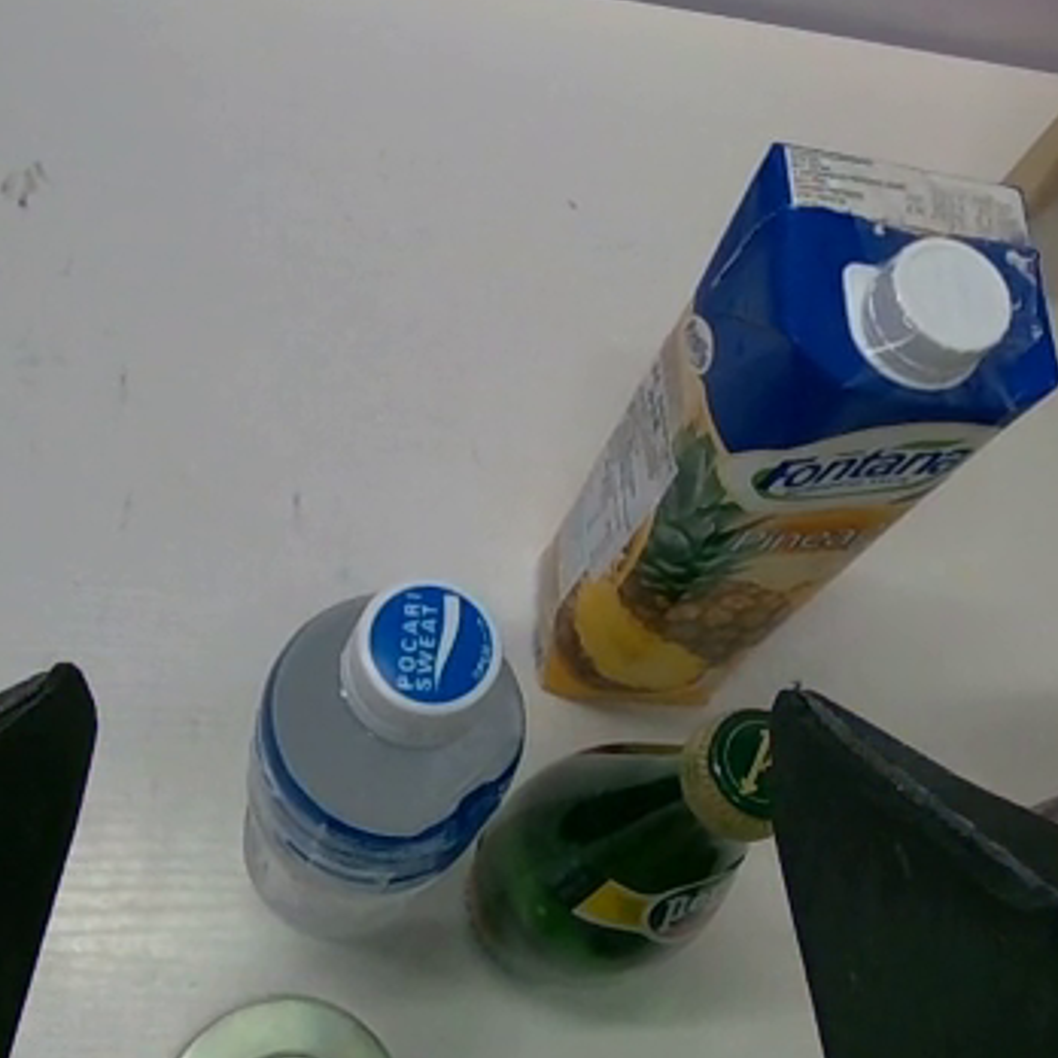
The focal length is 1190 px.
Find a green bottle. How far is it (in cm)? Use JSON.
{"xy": [615, 849], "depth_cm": 30.7}
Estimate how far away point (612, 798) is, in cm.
31.2
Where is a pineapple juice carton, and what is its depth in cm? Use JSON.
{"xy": [858, 345], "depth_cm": 26.4}
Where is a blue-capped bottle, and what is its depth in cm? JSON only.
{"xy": [393, 703], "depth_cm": 22.7}
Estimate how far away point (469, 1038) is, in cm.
40.0
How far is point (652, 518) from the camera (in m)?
0.35
